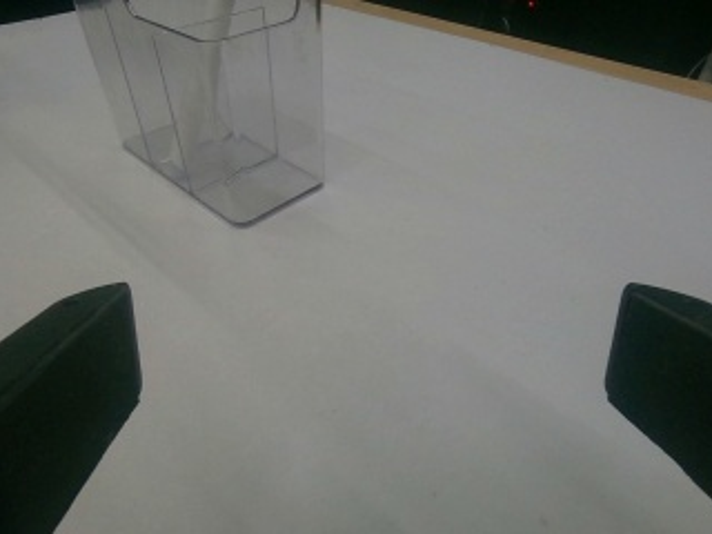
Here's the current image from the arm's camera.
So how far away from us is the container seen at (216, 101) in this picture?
19.0cm
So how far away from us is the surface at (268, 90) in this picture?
20.2cm
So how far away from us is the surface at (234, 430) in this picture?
15.2cm
